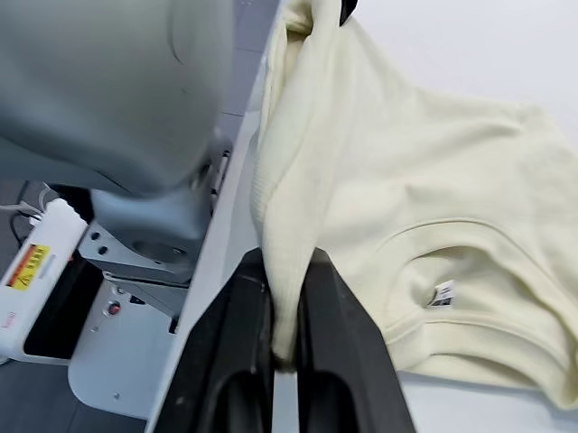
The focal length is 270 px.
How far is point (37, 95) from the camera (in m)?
0.073
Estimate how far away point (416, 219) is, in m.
0.161
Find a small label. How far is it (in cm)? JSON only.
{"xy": [444, 295], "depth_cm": 15.3}
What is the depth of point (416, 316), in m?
0.146
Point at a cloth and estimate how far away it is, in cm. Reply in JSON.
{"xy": [436, 198], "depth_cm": 16.7}
